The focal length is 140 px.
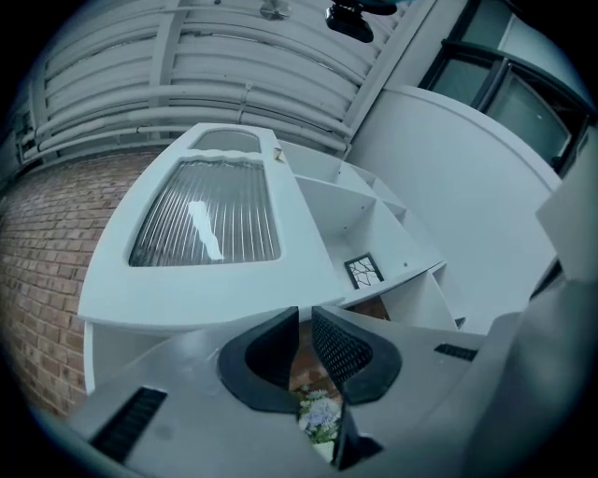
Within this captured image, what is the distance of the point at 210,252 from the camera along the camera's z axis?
0.460 feet

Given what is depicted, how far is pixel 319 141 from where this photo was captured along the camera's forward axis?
1.10m

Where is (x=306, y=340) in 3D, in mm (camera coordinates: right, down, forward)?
(16, 316, 379)

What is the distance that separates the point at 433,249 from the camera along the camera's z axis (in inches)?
20.76

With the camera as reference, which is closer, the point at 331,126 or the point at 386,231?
the point at 386,231

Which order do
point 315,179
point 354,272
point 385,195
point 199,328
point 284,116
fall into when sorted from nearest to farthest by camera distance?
point 199,328
point 315,179
point 354,272
point 385,195
point 284,116

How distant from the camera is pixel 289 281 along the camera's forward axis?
13.4 cm

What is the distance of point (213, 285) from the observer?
0.12 metres

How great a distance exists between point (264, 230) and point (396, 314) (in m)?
0.56

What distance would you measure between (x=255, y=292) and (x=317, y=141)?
4.431 feet

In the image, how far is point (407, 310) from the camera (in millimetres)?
390

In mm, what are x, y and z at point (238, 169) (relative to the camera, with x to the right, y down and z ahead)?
(-121, -132, 240)

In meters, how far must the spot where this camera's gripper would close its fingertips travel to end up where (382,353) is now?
0.07

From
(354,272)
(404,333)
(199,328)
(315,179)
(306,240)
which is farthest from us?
(354,272)

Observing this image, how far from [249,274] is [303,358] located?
386mm

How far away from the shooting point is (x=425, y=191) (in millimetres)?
802

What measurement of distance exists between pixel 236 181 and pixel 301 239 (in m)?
0.16

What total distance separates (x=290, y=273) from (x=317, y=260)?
0.107 ft

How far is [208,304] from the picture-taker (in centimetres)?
10.9

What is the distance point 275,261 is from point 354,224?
54.1 cm

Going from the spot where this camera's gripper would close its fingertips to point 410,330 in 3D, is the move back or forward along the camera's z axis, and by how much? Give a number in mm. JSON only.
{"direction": "back", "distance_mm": 58}

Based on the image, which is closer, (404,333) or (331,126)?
(404,333)

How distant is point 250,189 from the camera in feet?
0.70

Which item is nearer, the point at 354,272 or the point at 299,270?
the point at 299,270

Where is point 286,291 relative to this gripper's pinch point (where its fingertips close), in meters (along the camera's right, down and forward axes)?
(-0.023, -0.002, 0.019)

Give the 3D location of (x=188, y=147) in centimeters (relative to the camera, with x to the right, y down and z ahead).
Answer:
(-25.8, -20.8, 23.4)

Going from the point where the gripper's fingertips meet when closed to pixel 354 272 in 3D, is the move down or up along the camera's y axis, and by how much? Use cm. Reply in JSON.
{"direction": "down", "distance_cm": 7.9}
